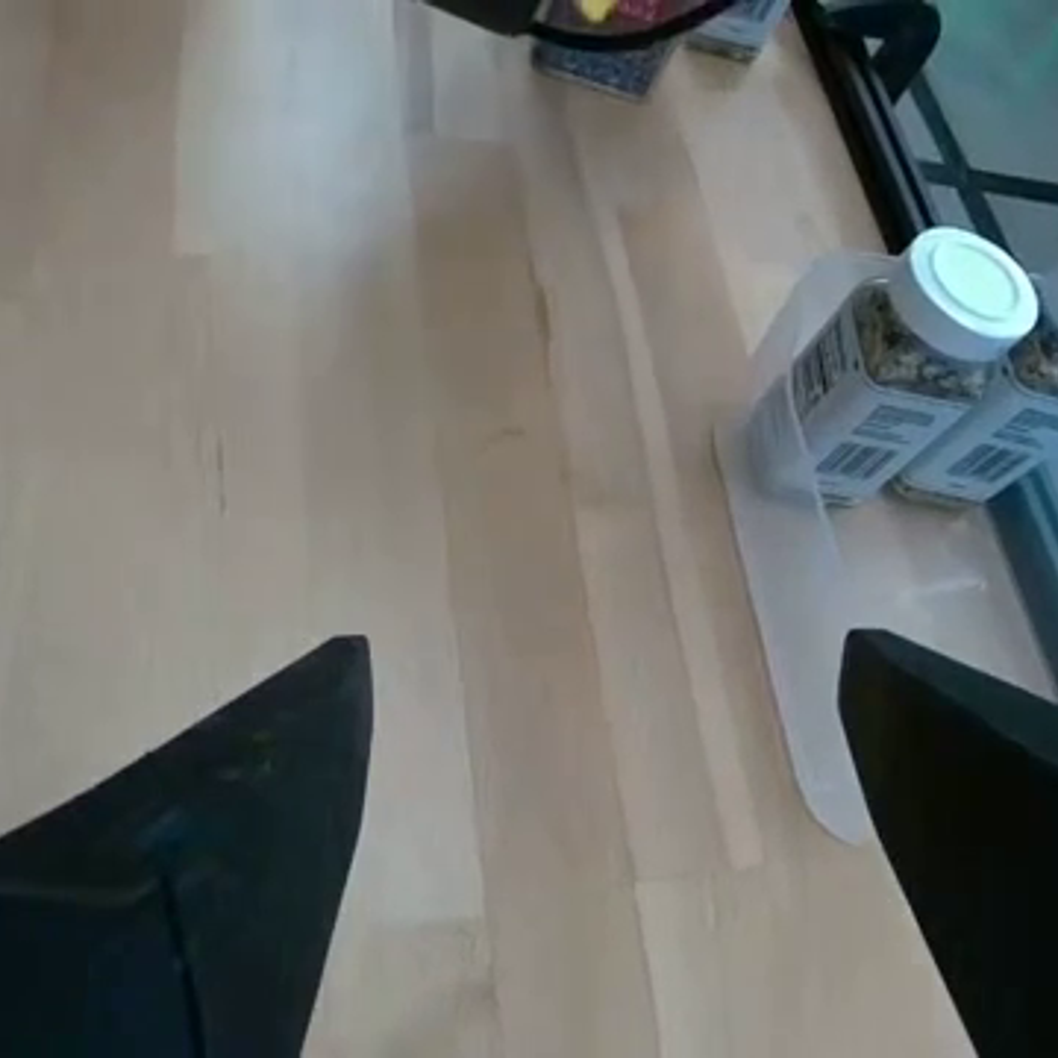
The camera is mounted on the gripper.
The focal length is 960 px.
1. Does a 7 cm opening suffice to grasp the lid at (959, 283) across its width?
a) No b) Yes
b)
2. What's the depth to the lid at (959, 283)?
a) 29 cm b) 14 cm
a)
